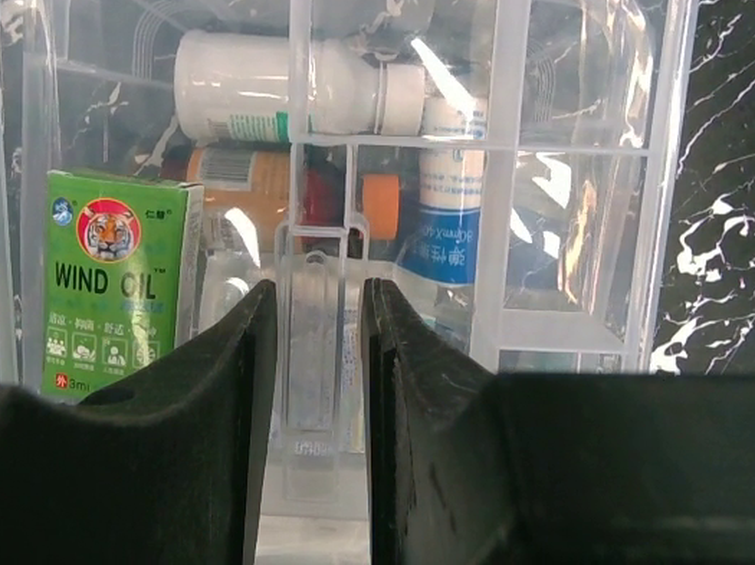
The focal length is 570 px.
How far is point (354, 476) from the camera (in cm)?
16.2
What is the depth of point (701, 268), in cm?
27.6
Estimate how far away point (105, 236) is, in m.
0.129
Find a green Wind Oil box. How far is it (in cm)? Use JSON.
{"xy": [115, 270], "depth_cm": 13.1}
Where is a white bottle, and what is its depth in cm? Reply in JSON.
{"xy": [266, 86], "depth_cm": 19.2}
